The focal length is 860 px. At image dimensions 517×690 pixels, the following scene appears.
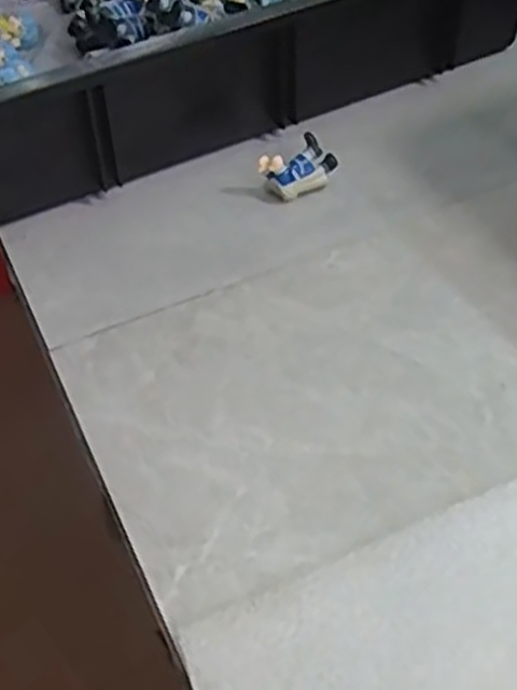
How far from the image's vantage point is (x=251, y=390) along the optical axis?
16.32 inches

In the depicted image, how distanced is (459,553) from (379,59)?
35.6 cm

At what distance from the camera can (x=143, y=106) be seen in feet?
1.639

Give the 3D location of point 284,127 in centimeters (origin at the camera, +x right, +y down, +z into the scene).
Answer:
(1.8, -14.5, 56.6)

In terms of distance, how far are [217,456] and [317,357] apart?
0.076 meters

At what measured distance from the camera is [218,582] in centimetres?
34.3

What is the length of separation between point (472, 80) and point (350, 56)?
113mm

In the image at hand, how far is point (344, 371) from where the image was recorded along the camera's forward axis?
42.2cm

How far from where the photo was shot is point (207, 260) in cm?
48.0

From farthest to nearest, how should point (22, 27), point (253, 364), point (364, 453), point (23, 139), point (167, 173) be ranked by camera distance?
point (22, 27) → point (167, 173) → point (23, 139) → point (253, 364) → point (364, 453)

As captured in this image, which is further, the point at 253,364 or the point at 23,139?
the point at 23,139

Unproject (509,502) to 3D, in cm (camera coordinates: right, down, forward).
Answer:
(10.1, 6.3, 35.8)

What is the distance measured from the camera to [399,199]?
51.6 centimetres

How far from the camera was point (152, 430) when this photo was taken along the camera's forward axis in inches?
15.67

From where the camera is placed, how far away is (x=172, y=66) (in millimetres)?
487

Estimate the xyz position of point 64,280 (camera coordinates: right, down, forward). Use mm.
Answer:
(-109, -36, 474)

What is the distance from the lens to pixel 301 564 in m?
0.346

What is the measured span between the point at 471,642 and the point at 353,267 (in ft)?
0.708

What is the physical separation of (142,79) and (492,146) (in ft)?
0.751

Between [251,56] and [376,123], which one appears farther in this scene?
[376,123]

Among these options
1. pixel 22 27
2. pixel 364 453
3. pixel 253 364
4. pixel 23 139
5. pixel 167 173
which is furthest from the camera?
pixel 22 27

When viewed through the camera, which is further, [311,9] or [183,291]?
[311,9]

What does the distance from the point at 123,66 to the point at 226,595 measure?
0.286 m
